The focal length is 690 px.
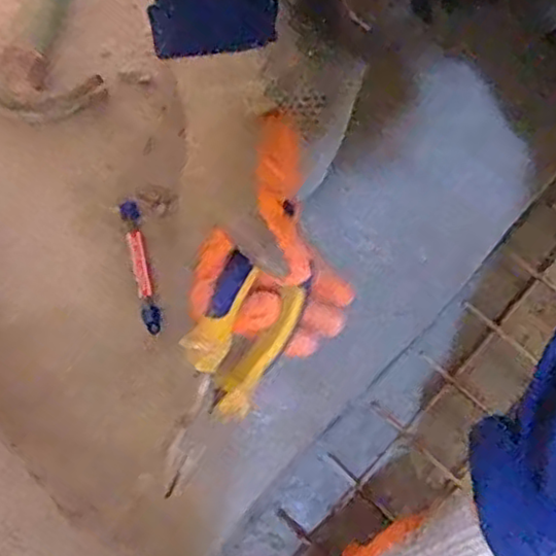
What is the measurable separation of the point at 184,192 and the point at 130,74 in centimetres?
10.5

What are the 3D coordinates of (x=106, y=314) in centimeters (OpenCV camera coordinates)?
(-13.1, 2.9, 52.0)

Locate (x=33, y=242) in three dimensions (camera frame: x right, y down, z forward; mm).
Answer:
(-186, -26, 521)

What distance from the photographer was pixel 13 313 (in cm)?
50.8

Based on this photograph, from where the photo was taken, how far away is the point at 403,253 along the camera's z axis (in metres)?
0.535

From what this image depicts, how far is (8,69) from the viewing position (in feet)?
1.755

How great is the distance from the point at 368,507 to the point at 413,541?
0.386 ft

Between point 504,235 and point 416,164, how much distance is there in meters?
0.089

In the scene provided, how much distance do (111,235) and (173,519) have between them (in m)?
0.216

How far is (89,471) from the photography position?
0.486 meters

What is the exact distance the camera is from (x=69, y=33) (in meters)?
0.559

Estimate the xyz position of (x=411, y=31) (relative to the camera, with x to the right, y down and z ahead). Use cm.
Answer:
(9.7, -17.9, 52.2)

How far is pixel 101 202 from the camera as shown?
53.1 centimetres

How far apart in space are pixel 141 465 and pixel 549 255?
14.10 inches

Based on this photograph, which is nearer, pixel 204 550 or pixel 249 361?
pixel 249 361

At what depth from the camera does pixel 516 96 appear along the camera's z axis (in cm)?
55.1

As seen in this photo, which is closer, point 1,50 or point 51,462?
point 51,462

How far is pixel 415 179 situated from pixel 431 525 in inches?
10.30

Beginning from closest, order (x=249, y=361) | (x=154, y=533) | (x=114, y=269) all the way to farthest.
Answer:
(x=249, y=361) < (x=154, y=533) < (x=114, y=269)

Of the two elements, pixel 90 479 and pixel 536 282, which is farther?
pixel 536 282

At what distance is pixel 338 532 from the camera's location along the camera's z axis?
506 mm

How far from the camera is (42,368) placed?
50.4cm

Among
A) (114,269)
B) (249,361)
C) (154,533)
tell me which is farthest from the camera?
(114,269)
